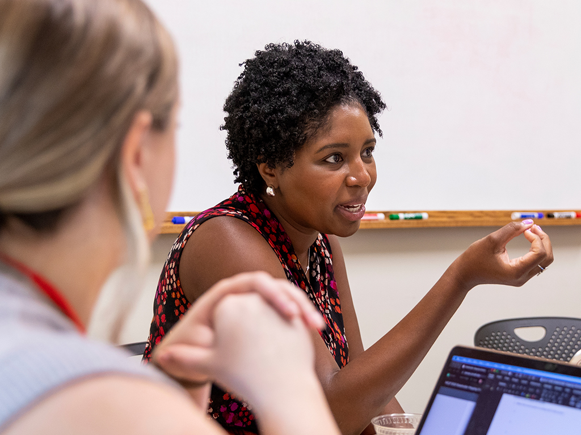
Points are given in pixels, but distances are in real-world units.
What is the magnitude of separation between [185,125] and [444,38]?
1.01 meters

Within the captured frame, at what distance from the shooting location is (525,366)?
0.58m

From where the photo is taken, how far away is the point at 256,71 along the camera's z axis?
48.8 inches

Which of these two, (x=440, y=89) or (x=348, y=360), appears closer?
(x=348, y=360)

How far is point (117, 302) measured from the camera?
0.48 metres

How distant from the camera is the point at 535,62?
2.18 meters

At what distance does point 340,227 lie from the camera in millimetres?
1204

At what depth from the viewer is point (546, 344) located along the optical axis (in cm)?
130

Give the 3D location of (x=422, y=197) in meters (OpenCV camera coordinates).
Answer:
(0.47, -0.07, 2.01)

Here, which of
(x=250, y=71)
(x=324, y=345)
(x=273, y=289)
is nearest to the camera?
(x=273, y=289)

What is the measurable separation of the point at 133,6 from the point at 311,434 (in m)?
0.34

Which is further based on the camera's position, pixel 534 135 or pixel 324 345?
pixel 534 135

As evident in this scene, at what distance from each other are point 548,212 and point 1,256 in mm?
2158

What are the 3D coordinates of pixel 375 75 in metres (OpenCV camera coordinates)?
(0.29, -0.49, 1.93)

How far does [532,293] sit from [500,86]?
82 centimetres

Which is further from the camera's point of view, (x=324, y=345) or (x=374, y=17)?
(x=374, y=17)

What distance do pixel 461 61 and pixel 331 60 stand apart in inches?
39.8

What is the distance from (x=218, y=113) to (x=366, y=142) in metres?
0.65

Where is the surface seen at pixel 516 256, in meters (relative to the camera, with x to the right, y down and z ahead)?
(0.89, 0.16, 2.23)

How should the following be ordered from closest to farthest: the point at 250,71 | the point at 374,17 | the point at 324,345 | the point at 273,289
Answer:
the point at 273,289 → the point at 324,345 → the point at 250,71 → the point at 374,17

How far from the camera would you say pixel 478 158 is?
2.10 metres

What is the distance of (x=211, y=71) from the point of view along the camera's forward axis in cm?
170

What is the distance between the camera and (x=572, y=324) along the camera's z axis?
1316 mm
